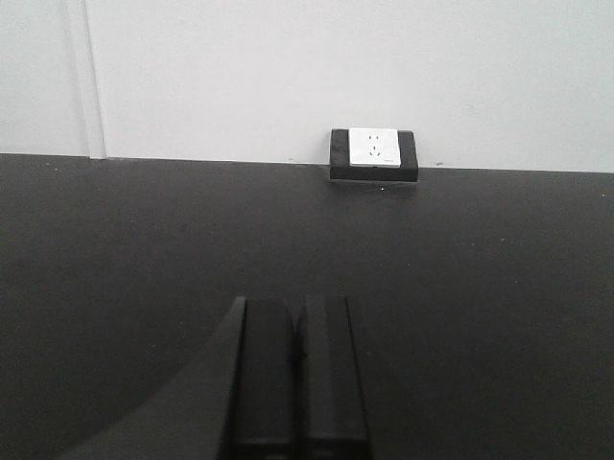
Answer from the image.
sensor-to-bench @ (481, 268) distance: 52.6 centimeters
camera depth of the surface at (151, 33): 80.8 centimeters
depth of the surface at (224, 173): 81.1 centimeters
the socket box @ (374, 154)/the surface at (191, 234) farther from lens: The socket box @ (374, 154)
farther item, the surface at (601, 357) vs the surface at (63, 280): The surface at (63, 280)
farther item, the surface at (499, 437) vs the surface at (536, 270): The surface at (536, 270)
